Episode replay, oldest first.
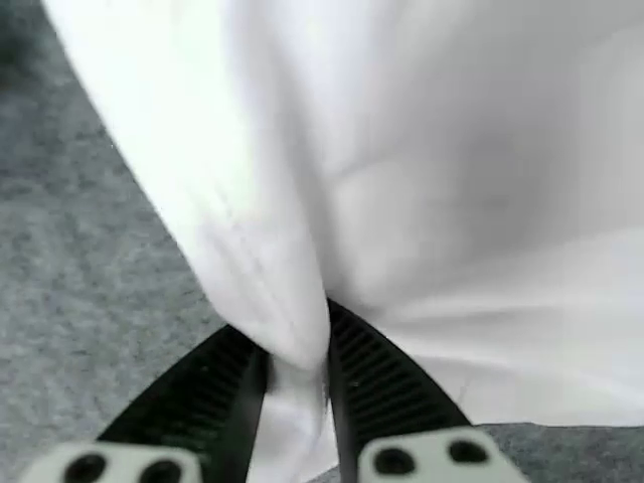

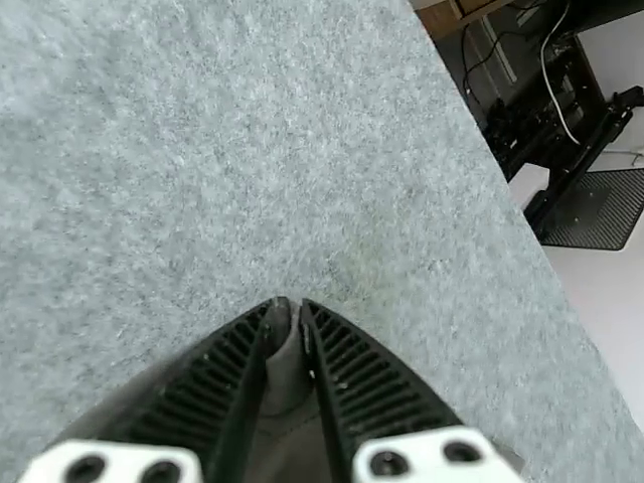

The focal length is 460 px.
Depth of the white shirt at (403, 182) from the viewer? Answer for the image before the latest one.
Roughly 0.100m.
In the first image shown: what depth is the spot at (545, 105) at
Maybe 0.092m.
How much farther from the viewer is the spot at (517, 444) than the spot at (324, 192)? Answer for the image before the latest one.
0.061m more distance.
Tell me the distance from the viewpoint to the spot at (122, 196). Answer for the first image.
The spot at (122, 196) sits about 0.097m away.
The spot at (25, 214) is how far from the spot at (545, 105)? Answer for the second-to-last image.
Roughly 0.110m.
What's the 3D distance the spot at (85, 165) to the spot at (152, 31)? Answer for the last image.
0.076m
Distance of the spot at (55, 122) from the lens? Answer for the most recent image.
The depth is 0.211m.
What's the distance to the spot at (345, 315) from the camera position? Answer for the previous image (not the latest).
Somewhere near 0.112m.
